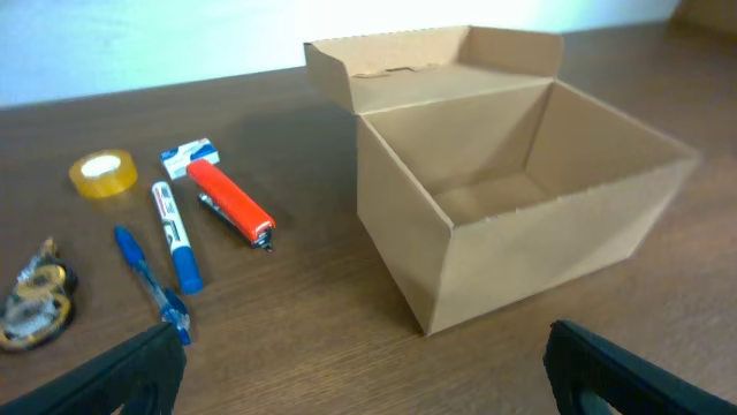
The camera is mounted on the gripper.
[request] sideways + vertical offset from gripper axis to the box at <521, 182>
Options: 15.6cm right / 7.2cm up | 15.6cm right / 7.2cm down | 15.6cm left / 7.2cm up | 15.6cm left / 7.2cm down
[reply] 15.6cm right / 7.2cm down
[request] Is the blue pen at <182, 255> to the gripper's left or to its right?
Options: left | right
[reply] left
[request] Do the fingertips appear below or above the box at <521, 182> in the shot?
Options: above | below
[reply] below
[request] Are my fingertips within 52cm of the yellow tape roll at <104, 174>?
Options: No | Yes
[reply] Yes
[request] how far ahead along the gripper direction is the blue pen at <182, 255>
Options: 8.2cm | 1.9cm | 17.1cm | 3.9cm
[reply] 17.1cm
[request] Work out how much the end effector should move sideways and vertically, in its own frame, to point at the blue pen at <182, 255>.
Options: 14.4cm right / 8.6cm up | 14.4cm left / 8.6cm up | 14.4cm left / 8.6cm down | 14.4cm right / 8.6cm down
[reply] 14.4cm left / 8.6cm down
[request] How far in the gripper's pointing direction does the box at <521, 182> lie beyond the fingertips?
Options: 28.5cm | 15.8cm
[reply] 28.5cm
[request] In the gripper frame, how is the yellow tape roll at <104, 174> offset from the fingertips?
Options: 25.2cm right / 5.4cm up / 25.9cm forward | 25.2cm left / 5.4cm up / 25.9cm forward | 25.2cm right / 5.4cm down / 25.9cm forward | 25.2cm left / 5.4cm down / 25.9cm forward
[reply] 25.2cm left / 5.4cm down / 25.9cm forward
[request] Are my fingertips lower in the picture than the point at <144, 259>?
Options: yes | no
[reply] yes
